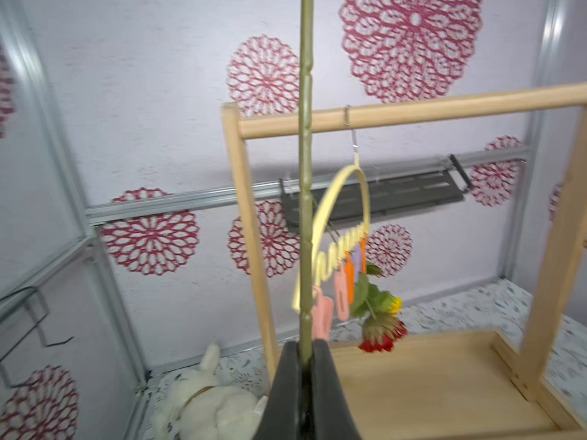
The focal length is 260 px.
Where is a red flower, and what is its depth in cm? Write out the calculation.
Position in the image: (383, 329)
Opposite edges: (363, 350), (395, 318)
Size in the image = √((395 - 363)² + (350 - 318)²) = 45 px
Real size ≈ 7.7 cm
Distance from the camera = focal length × real size / size in the image = 260 × 7.7 / 45 = 44.5 cm
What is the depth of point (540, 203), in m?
0.794
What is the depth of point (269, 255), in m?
0.680
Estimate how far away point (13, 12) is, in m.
0.422
